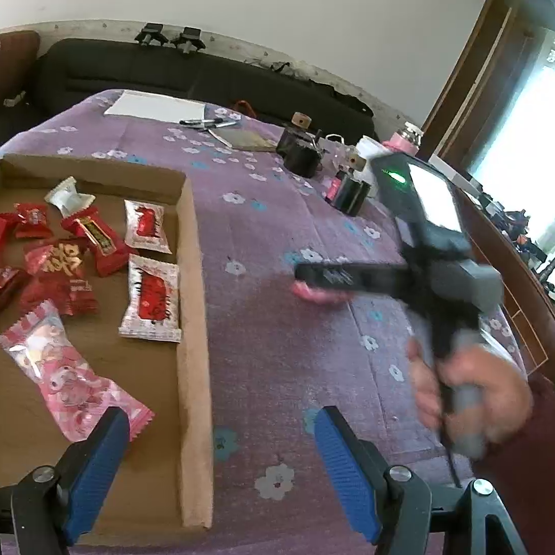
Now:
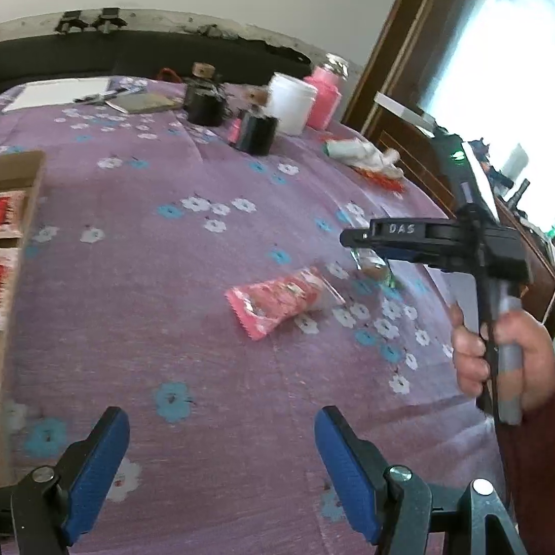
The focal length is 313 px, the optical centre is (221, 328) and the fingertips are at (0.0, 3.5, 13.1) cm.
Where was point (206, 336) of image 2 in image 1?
[335, 372]
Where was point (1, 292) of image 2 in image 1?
[168, 305]
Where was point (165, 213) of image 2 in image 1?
[290, 259]
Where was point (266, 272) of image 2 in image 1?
[369, 326]
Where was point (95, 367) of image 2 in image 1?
[256, 388]
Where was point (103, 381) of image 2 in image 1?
[264, 401]
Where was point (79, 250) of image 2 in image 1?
[225, 279]
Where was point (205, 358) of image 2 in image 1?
[335, 390]
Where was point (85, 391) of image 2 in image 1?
[250, 407]
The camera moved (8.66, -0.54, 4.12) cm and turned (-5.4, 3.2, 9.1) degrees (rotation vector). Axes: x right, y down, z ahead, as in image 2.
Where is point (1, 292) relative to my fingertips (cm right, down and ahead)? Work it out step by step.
Same point in image 1: (168, 305)
Lens distortion: too large to triangulate
Depth ≈ 16.0 cm
Right of the camera ≈ -13.8 cm
Down from the camera ≈ -2.3 cm
Offset = (right, down, depth) - fingertips = (-13.8, -2.3, 16.0) - (0.0, 3.5, 13.1) = (-13.8, -5.8, 2.9) cm
Is that point where the fingertips would close? no
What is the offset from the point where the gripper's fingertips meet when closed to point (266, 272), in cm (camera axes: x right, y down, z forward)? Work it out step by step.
Same point in image 1: (369, 326)
Lens distortion: too large to triangulate
Depth ≈ 24.4 cm
Right of the camera = (x - centre x) · depth / focal length = (266 - 221) · 24.4 / 313 = 3.5 cm
Down from the camera = (y - centre y) · depth / focal length = (272 - 328) · 24.4 / 313 = -4.4 cm
Offset = (right, down, depth) - fingertips = (3.5, -4.4, 24.4) - (0.0, 3.5, 13.1) = (3.5, -7.9, 11.3) cm
Is that point where the fingertips would close? no
